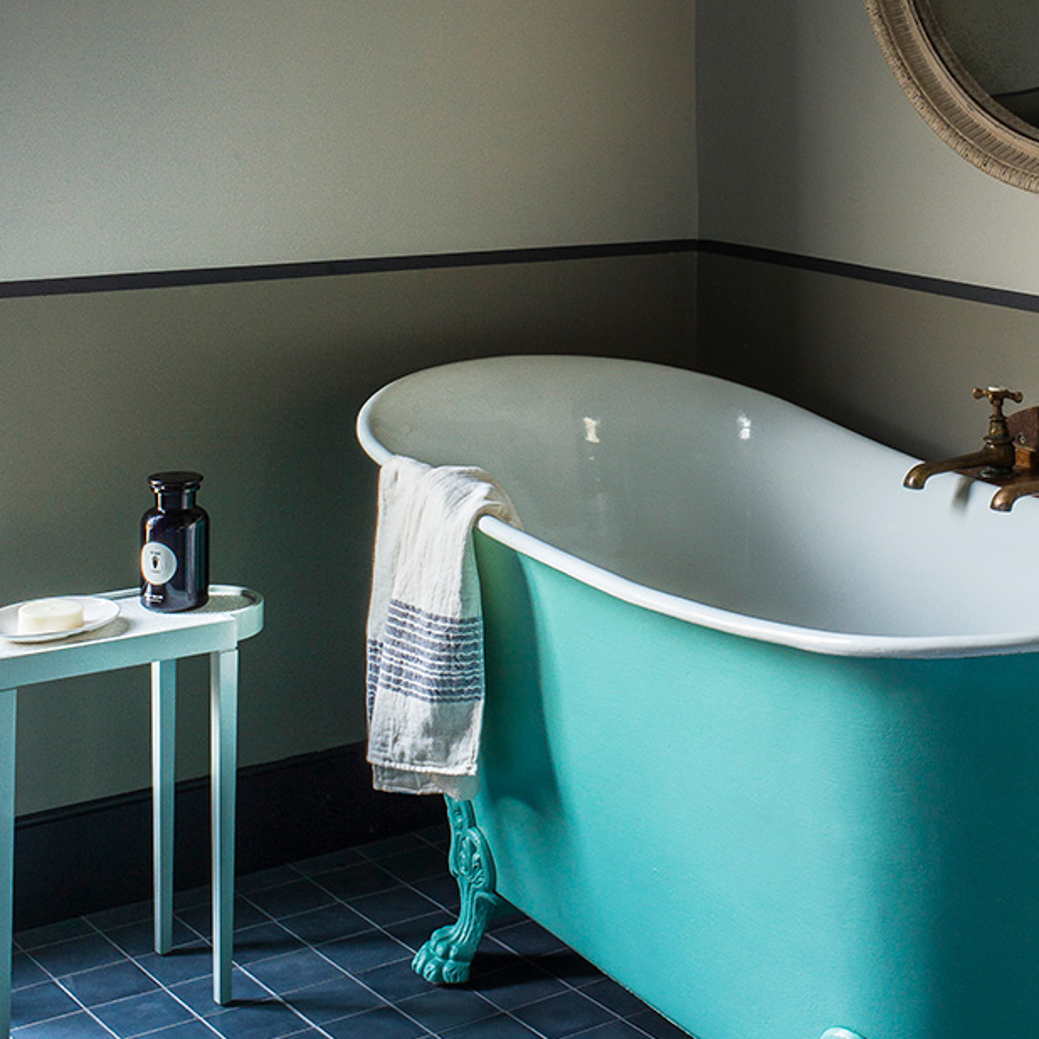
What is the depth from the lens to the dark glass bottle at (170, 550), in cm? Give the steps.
Edge pixels: (174, 471), (174, 612)
Actual span across the line of sight ≈ 19.1 cm
Span in the image = 612 - 471 = 141 px
Focal length ≈ 1910 px
Depth = focal length · actual span / span in the image = 1910 · 19.1 / 141 = 258.7 cm
